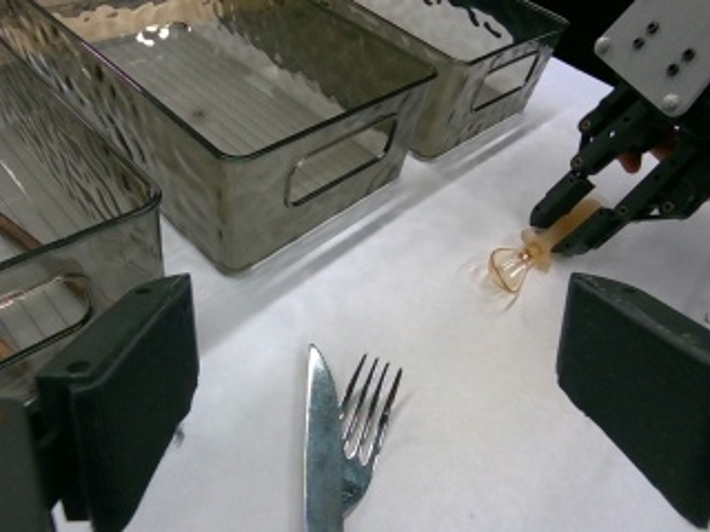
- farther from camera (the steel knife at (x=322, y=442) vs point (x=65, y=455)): steel knife at (x=322, y=442)
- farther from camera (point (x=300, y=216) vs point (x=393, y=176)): point (x=393, y=176)
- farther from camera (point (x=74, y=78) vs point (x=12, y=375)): point (x=74, y=78)
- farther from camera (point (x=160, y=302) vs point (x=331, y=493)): point (x=331, y=493)
